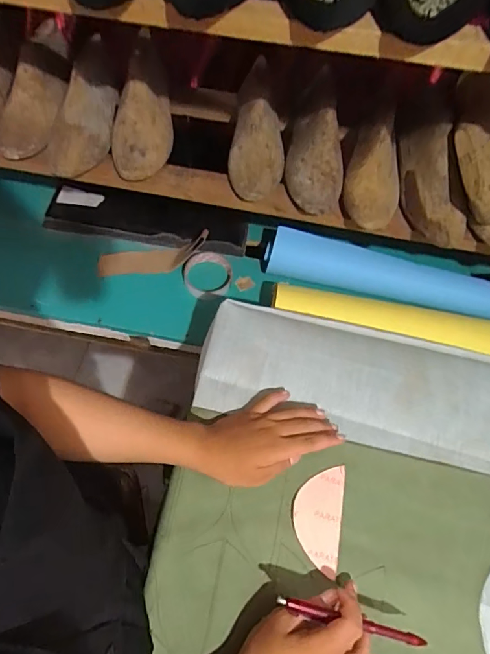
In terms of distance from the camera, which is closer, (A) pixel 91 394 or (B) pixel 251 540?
(A) pixel 91 394

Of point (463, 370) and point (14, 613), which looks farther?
point (463, 370)

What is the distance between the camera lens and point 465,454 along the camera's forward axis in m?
0.530

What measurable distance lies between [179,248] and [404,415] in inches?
18.35

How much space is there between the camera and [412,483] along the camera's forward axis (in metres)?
0.509

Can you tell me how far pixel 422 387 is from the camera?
0.549 m

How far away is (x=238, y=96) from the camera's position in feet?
2.263

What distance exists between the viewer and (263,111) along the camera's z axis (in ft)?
1.919

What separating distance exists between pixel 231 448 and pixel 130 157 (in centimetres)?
39.3

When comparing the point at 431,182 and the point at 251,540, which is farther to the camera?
the point at 431,182

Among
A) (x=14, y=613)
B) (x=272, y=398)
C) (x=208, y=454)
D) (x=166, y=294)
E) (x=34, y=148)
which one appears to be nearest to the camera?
(x=14, y=613)

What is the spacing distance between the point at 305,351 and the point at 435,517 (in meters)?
0.229

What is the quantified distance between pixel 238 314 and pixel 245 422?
148 millimetres

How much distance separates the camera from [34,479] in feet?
0.787

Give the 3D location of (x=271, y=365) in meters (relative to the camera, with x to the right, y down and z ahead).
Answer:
(0.031, 0.047, 0.544)

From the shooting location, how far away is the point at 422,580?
18.27 inches

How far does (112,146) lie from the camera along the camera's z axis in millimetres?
585

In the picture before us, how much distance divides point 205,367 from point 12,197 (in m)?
0.587

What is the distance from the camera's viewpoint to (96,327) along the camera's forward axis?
2.366 ft

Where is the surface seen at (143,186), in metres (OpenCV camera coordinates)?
(-0.137, -0.189, 0.591)

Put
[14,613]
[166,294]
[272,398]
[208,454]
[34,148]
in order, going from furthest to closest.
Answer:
[166,294], [34,148], [272,398], [208,454], [14,613]

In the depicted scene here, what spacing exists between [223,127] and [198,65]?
11.3 cm

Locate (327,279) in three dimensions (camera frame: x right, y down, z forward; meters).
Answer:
(0.140, -0.082, 0.770)
